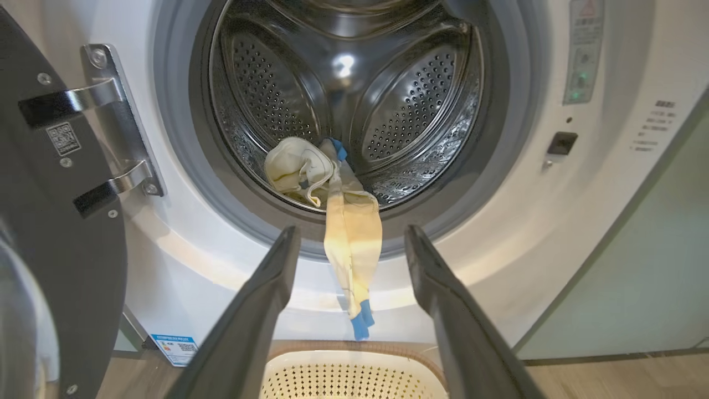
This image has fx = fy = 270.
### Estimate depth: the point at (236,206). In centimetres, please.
roughly 29.7 cm

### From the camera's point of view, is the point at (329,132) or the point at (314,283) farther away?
the point at (329,132)

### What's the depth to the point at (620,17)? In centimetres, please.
roughly 18.6 cm

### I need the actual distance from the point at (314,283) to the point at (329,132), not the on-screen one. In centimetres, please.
roughly 34.4 cm

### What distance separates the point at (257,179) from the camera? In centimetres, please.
roughly 36.9 cm

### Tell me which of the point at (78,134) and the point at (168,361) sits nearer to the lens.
the point at (78,134)

